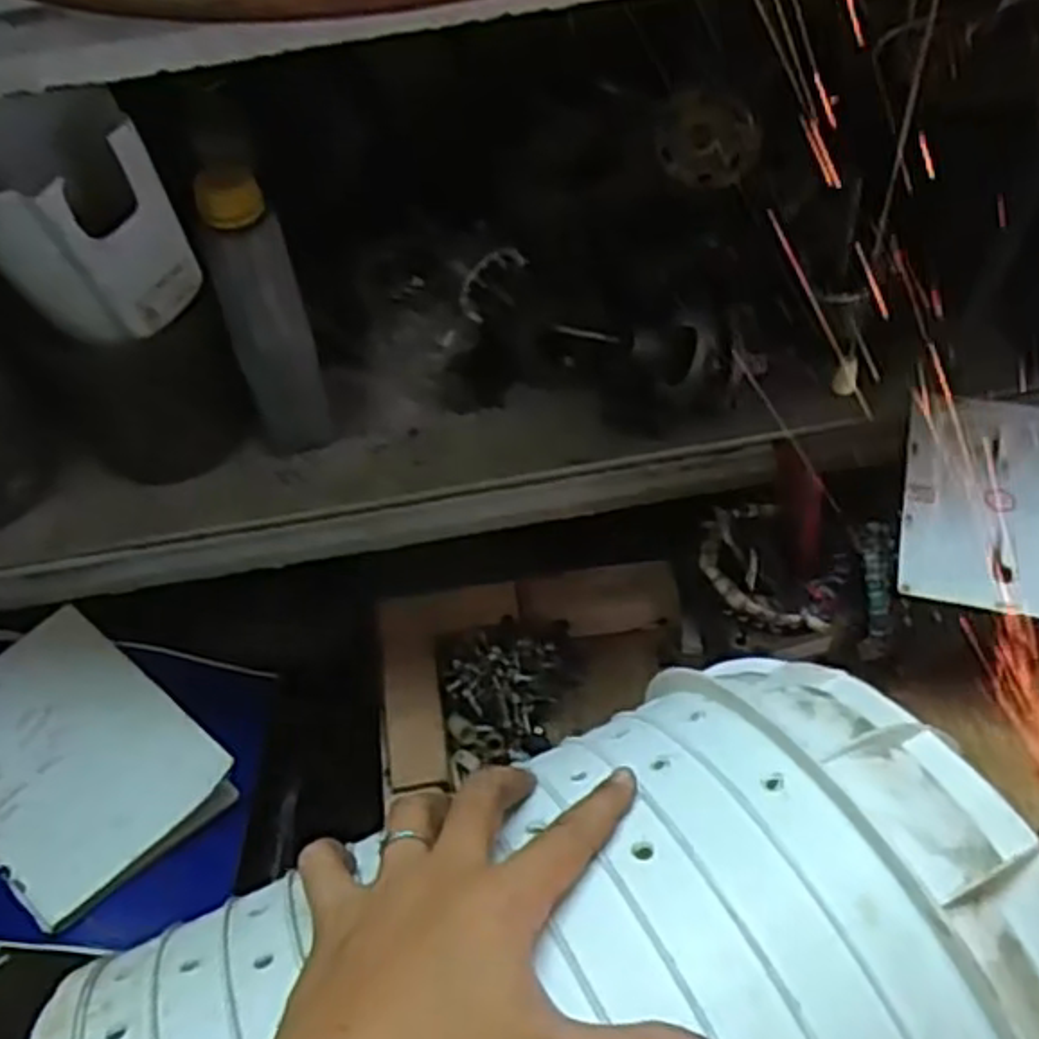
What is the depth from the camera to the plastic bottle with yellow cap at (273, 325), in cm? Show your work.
Edges: (217, 163), (308, 450)
Actual span across the line of sight ≈ 21.5 cm
Span in pixels = sqrt((308 - 217)^2 + (450 - 163)^2) = 301 px
Focal length ≈ 1020 px
Distance = focal length * actual span / span in pixels = 1020 * 21.5 / 301 = 72.9 cm
